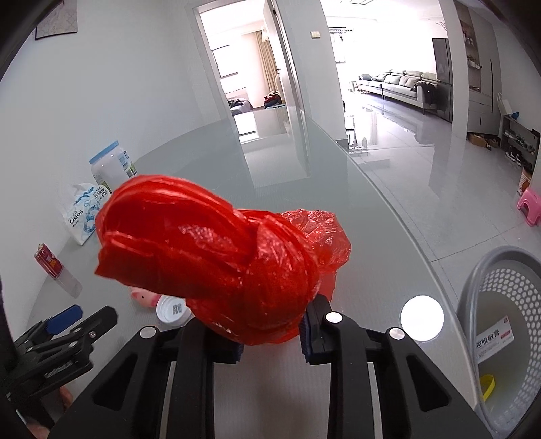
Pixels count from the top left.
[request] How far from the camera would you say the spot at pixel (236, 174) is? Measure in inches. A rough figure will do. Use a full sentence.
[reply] The distance between the lens and the spot at pixel (236, 174) is 15 in.
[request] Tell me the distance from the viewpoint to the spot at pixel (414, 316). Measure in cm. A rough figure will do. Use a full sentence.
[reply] The distance between the lens and the spot at pixel (414, 316) is 13 cm.
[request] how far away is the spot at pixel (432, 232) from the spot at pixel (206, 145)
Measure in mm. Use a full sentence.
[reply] As the crow flies, the spot at pixel (206, 145) to the spot at pixel (432, 232) is 1336 mm.
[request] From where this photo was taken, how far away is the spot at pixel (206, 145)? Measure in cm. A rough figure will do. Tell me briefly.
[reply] The spot at pixel (206, 145) sits 62 cm from the camera.
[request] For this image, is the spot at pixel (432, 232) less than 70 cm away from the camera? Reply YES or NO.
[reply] NO.
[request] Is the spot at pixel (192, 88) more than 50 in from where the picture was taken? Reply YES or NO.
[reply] YES.
